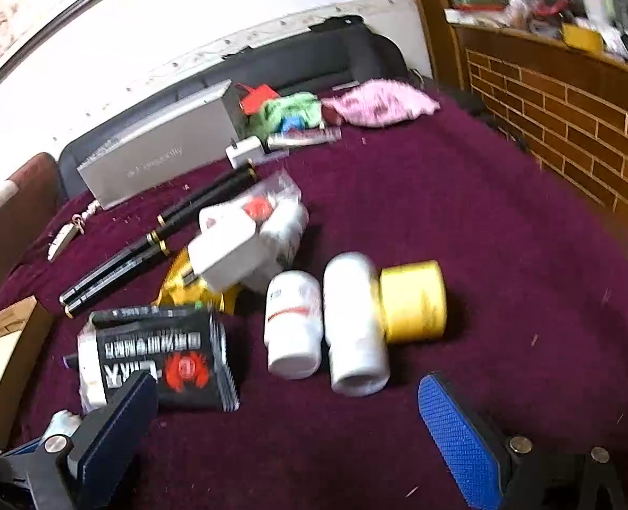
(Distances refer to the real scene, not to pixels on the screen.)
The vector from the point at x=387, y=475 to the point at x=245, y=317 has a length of 5.8 inches.
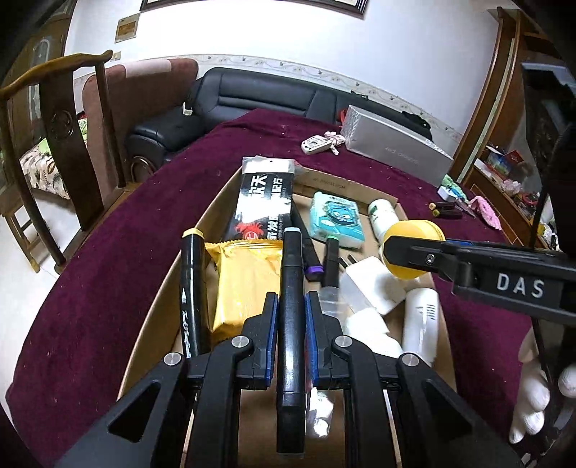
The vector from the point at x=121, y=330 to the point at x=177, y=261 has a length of 2.6 inches.
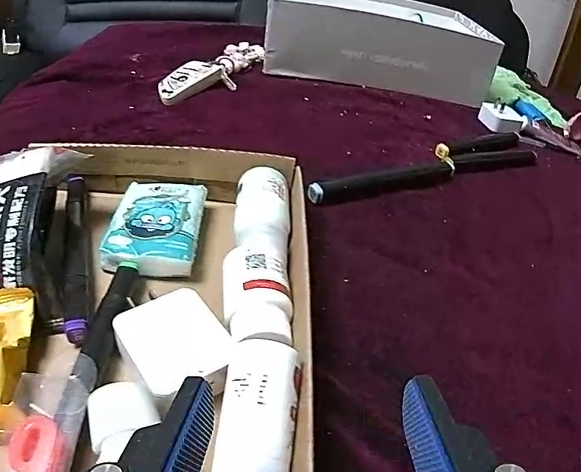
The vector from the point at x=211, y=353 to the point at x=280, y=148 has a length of 9.3 inches.
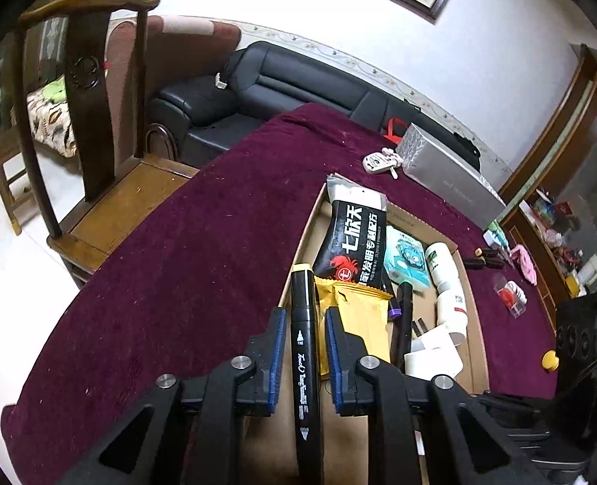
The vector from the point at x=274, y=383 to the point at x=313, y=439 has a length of 2.3 inches.
